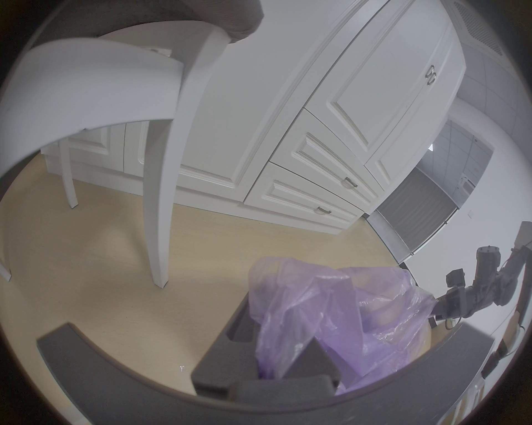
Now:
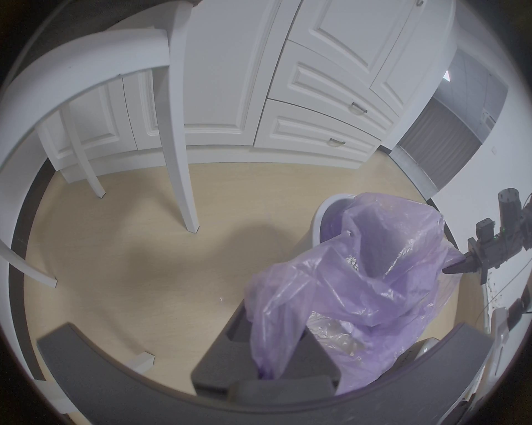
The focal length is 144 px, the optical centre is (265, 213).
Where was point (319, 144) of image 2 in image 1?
[307, 210]
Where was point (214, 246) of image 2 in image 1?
[180, 308]
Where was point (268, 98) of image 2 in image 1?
[270, 161]
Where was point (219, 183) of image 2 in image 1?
[198, 234]
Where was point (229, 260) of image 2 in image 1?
[195, 327]
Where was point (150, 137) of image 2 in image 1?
[139, 164]
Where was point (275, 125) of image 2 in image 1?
[269, 187]
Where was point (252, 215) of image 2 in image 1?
[227, 279]
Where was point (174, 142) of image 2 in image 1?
[158, 210]
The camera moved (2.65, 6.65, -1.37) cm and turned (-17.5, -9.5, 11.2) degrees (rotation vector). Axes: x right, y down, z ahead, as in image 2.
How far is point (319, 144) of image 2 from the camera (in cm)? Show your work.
In image 1: (307, 210)
Lens distortion: too large to triangulate
Depth ≈ 58.9 cm
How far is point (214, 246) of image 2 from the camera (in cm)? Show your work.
In image 1: (180, 308)
Lens distortion: too large to triangulate
Depth ≈ 34.9 cm
